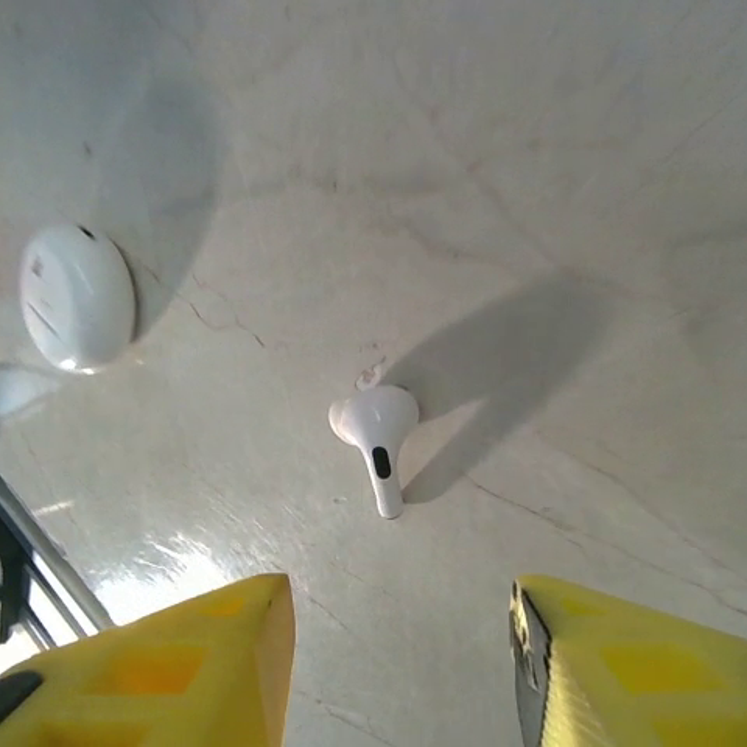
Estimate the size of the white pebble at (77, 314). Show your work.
True span ≈ 4.7 cm
Edges: (77, 226), (77, 372)
Span in the image = 372 - 226 = 146 px
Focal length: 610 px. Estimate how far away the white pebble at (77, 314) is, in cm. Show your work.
Depth = focal length * true span / span in the image = 610 * 4.7 / 146 = 19.6 cm
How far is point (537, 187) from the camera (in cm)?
11.5
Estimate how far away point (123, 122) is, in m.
0.190
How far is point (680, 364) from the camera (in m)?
0.105
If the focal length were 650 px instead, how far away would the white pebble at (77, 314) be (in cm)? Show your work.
Depth = focal length * true span / span in the image = 650 * 4.7 / 146 = 20.9 cm
